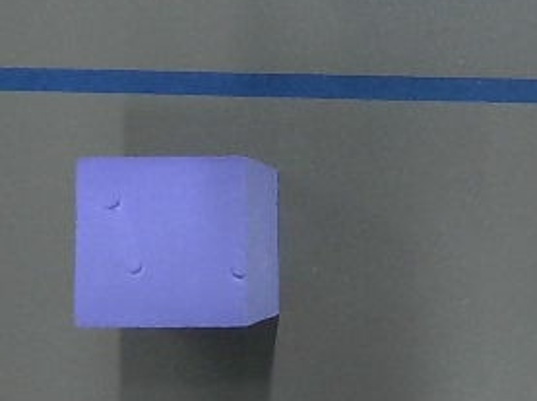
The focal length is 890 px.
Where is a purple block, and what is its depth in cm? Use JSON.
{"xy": [177, 233], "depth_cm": 31.6}
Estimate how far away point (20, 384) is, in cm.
37.8
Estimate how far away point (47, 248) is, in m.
0.380
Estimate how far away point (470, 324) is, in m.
0.370
